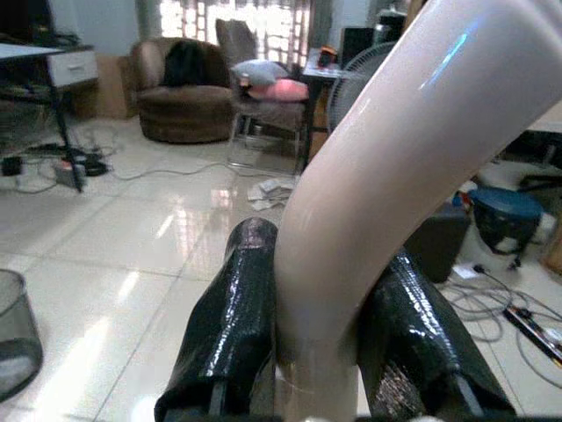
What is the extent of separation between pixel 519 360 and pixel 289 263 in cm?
127.9

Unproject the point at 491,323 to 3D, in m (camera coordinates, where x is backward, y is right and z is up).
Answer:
(-1.169, 0.690, -0.384)

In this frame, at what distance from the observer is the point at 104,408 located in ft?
2.78

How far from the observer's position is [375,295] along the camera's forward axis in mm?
66

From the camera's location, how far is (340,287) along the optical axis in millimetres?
64

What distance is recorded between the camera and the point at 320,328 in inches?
2.71

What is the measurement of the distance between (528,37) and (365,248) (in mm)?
63

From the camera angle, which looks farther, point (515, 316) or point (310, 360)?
point (515, 316)

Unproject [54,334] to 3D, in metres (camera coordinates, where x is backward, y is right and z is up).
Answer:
(-1.016, -0.647, -0.366)

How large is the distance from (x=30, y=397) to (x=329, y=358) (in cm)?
108.4

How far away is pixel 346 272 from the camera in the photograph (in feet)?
0.21

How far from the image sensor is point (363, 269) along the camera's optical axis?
63mm

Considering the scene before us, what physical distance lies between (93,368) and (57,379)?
3.20 inches

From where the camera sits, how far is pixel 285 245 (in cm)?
6.8

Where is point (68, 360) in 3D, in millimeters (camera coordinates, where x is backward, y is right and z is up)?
(-946, -567, -411)

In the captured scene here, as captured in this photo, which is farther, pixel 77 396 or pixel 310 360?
pixel 77 396

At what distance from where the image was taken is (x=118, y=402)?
86.0cm

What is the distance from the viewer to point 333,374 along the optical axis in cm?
7.7
